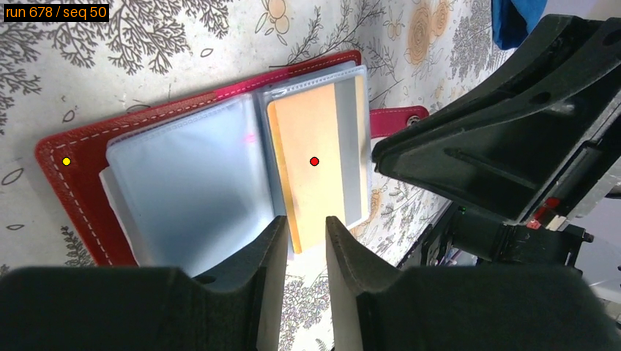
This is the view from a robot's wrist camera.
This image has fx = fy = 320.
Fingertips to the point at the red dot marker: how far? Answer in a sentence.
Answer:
Measured at the fingertips, my distance to the point at the red dot marker is 3.0 cm.
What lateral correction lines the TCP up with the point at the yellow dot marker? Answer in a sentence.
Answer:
The side-to-side move that centers the gripper on the point at the yellow dot marker is 6.9 cm left.
